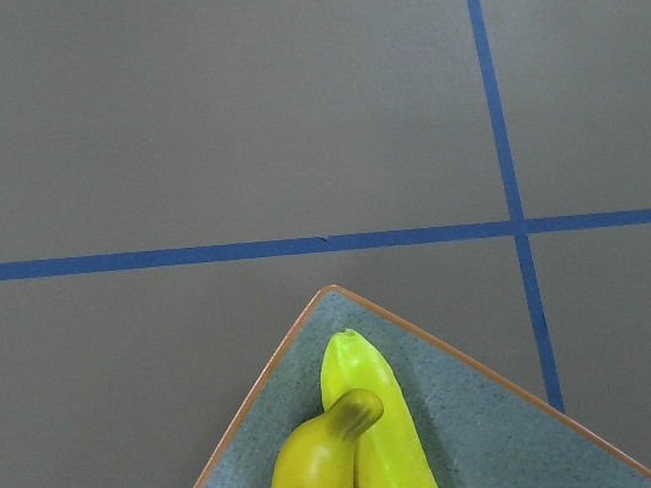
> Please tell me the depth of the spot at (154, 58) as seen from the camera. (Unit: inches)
approximately 14.4 in
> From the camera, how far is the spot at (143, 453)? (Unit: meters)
approximately 0.310 m
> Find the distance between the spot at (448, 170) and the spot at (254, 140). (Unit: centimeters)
approximately 13.2 cm
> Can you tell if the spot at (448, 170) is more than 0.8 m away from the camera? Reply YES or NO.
NO
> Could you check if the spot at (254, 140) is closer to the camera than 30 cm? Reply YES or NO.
NO
